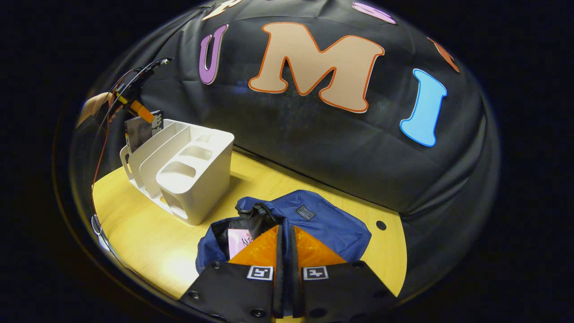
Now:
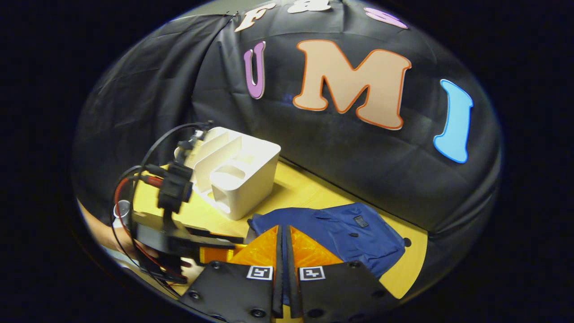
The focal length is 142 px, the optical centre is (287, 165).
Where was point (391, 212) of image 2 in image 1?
[358, 196]
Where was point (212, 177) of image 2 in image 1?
[159, 179]
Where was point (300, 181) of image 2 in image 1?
[259, 171]
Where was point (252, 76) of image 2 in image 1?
[205, 60]
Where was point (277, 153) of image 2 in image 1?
[230, 142]
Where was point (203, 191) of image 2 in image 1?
[154, 196]
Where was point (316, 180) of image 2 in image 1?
[275, 168]
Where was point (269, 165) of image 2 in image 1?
[223, 157]
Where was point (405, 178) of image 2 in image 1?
[371, 161]
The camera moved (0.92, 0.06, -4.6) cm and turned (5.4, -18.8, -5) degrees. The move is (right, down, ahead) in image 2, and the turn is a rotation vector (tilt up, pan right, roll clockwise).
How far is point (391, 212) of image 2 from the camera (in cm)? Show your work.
Same point in image 1: (358, 196)
Lens distortion: too large to triangulate
Depth by eye ≈ 42.3 cm
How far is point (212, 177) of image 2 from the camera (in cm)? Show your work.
Same point in image 1: (159, 179)
Lens distortion: too large to triangulate
Depth by eye ≈ 31.2 cm
